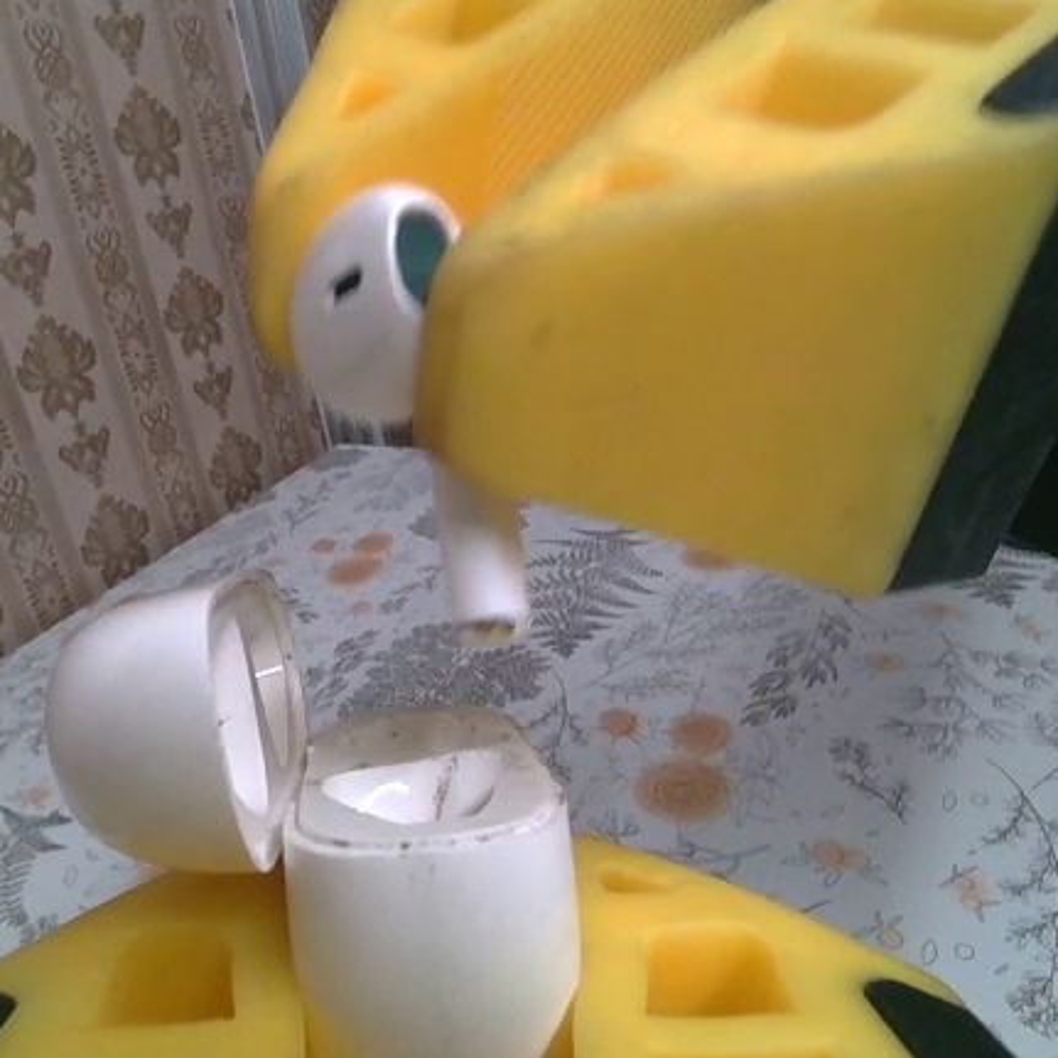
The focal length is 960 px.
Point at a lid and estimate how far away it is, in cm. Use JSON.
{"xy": [175, 695], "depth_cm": 6.5}
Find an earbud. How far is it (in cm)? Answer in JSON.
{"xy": [366, 278], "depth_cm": 6.1}
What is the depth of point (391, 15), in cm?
8.0
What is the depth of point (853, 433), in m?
0.062
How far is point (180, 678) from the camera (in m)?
0.065
